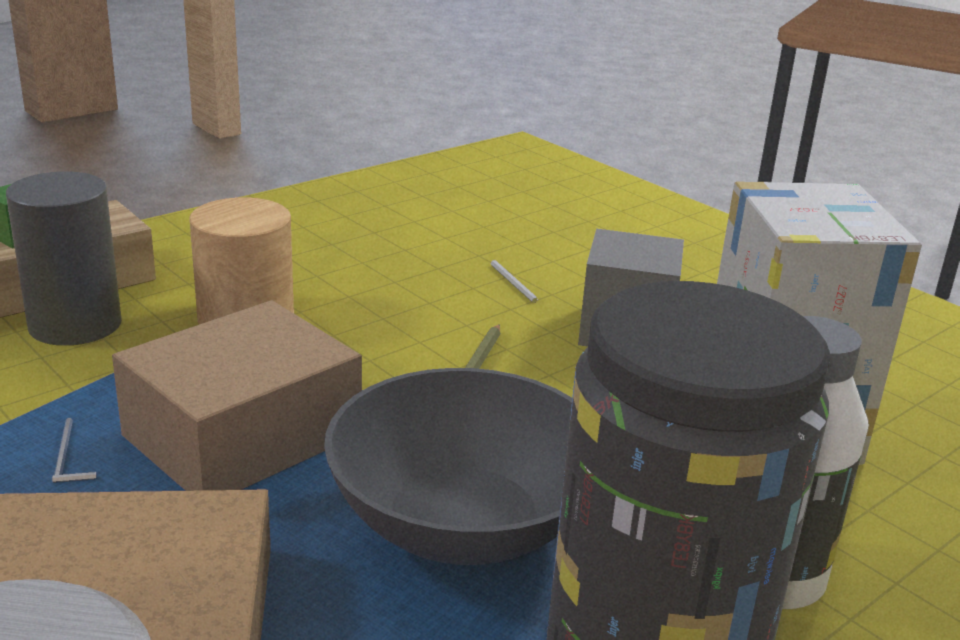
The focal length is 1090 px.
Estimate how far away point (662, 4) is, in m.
4.453
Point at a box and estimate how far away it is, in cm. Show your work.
Pixel: (234, 396)
Opposite edges: (126, 438), (361, 359)
Size in pixels = sqrt((361 - 126)**2 + (438 - 359)**2) = 248 px
Real size ~ 11.9 cm
Distance from the camera = focal length * real size / size in pixels = 1090 * 11.9 / 248 = 52.3 cm
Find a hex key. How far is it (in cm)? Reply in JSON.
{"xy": [61, 460], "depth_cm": 51.0}
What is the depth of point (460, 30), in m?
3.877
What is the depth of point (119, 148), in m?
2.636
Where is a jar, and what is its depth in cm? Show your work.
Pixel: (687, 465)
Opposite edges: (566, 454), (812, 480)
Size in pixels = sqrt((812 - 566)**2 + (480 - 454)**2) = 247 px
Real size ~ 7.9 cm
Distance from the camera = focal length * real size / size in pixels = 1090 * 7.9 / 247 = 34.9 cm
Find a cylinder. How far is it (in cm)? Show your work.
Pixel: (65, 257)
Opposite edges: (53, 172), (75, 344)
Size in pixels = sqrt((75 - 53)**2 + (344 - 172)**2) = 173 px
Real size ~ 9.6 cm
Distance from the camera = focal length * real size / size in pixels = 1090 * 9.6 / 173 = 60.5 cm
